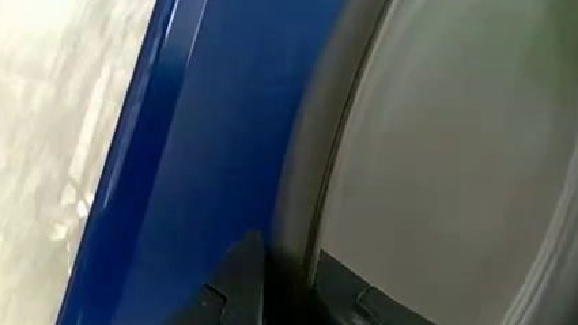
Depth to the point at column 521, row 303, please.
182 mm.
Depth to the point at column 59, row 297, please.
184 mm.
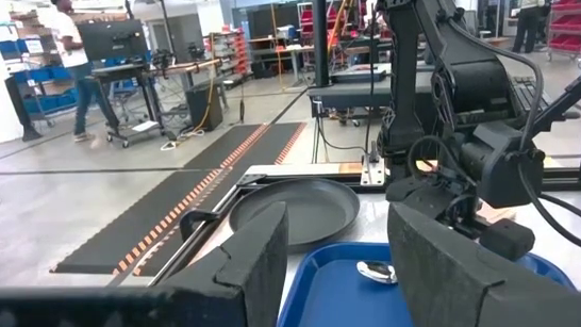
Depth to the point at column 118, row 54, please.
4545 mm.
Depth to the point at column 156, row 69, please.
4984 mm.
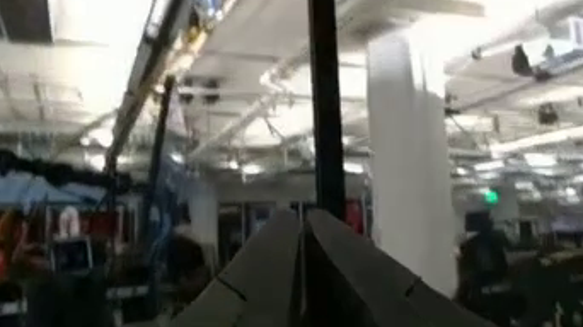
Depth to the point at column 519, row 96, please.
4573 mm.
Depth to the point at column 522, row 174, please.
4822 mm.
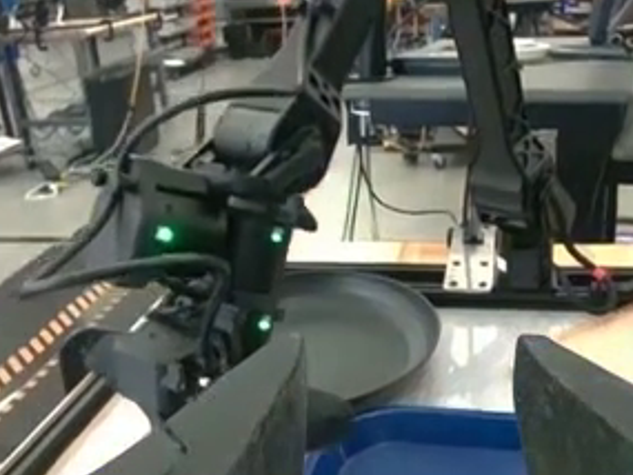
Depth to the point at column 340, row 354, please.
697 mm.
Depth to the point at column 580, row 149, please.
1110 mm.
